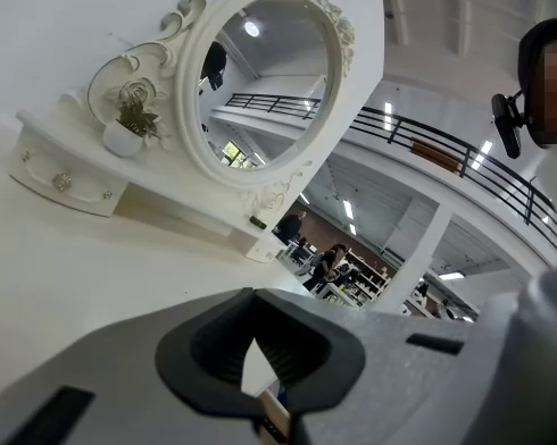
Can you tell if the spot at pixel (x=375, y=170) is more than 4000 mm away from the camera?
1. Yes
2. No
2
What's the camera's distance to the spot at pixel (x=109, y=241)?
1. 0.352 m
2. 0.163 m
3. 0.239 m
2
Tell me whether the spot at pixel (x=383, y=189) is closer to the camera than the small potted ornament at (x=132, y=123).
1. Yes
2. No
2
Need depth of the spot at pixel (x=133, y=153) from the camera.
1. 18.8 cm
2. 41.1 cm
1
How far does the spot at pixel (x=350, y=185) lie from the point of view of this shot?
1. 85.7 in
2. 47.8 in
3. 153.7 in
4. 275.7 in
3
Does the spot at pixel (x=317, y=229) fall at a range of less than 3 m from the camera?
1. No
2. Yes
1
